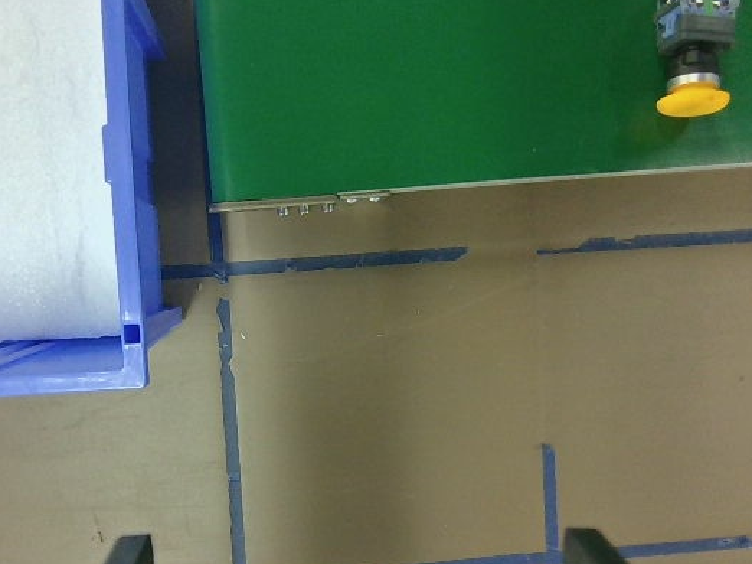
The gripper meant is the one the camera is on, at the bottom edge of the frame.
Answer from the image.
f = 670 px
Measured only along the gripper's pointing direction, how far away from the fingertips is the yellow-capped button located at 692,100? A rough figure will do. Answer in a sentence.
The yellow-capped button located at 692,100 lies ahead of the gripper tips, along the gripper axis, by 10 in.
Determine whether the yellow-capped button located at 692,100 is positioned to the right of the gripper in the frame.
Yes.
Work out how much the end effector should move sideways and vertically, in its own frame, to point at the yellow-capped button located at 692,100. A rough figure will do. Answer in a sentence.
The alignment correction needed for the yellow-capped button located at 692,100 in the gripper's frame is 9 in right and 6 in up.
